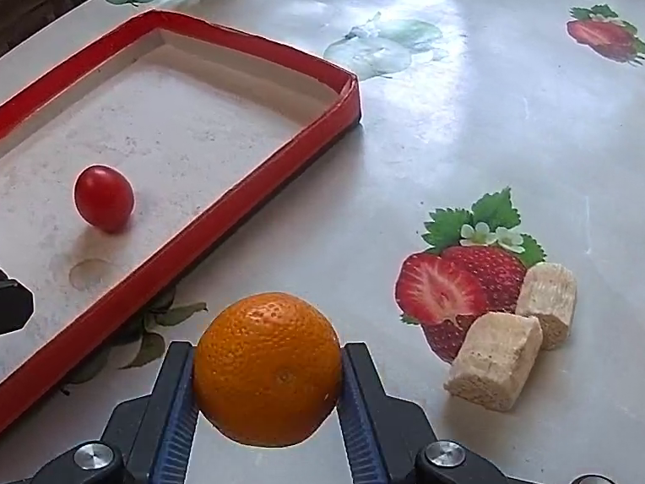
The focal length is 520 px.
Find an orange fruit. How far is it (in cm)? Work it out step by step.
Pixel: (267, 360)
Endpoints: (267, 293), (267, 446)
Span in pixels = 446 - 293 = 153 px
Real span ~ 3.4 cm
Distance from the camera = focal length * real span / span in pixels = 520 * 3.4 / 153 = 11.6 cm
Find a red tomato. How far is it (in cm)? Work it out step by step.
Pixel: (103, 196)
Endpoints: (90, 224), (117, 170)
Span in pixels = sqrt((117 - 90)**2 + (224 - 170)**2) = 60 px
Real span ~ 3.0 cm
Distance from the camera = focal length * real span / span in pixels = 520 * 3.0 / 60 = 26.0 cm
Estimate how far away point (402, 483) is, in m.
0.070
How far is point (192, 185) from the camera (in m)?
0.275
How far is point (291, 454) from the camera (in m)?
0.178
